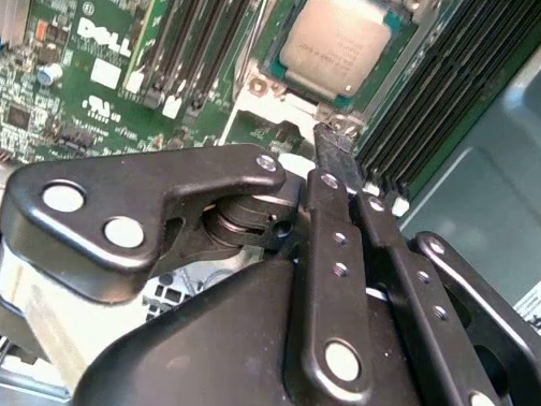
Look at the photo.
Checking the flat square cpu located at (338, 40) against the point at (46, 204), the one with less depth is the point at (46, 204).
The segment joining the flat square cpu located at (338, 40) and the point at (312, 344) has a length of 16.5 centimetres.
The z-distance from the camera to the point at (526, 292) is 15.8 centimetres.
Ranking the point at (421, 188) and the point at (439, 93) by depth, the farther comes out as the point at (421, 188).
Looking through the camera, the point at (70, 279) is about 6.9 centimetres away.
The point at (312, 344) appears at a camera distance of 6.4 centimetres.
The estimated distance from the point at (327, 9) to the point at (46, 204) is 15.9 centimetres.
